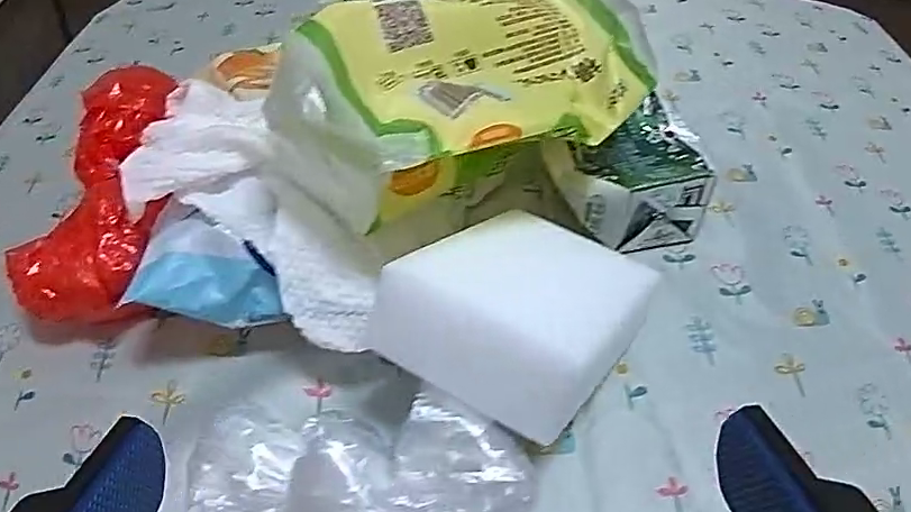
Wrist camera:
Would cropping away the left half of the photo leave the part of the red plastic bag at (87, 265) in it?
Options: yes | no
no
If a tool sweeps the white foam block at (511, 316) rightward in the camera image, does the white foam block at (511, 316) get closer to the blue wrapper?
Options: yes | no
no
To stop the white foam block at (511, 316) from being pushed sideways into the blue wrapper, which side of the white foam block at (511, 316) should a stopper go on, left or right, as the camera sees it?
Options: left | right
left
